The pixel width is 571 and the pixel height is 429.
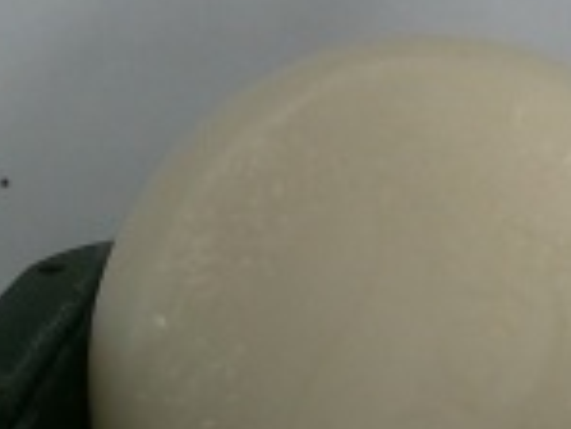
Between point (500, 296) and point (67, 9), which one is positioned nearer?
point (500, 296)

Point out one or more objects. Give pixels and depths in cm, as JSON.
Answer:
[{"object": "soap", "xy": [423, 369], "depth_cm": 6.7}]

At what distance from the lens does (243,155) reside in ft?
0.249

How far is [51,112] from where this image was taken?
0.402 ft

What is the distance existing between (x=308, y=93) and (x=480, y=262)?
2.2 cm

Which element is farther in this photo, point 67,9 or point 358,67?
point 67,9

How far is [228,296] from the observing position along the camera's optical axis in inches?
2.83

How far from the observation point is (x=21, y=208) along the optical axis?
121 mm

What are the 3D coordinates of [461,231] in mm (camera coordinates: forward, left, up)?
(69, -15, -1)

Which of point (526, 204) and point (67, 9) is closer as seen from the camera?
point (526, 204)

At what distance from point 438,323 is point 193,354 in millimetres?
21

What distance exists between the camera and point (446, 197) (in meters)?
0.071

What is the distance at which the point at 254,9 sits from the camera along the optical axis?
0.401ft

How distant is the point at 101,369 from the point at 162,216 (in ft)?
0.049

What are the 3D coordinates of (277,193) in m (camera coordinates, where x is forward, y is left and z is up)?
(0.074, 0.001, 0.002)

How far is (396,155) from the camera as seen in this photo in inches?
2.87

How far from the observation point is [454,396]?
0.067 m
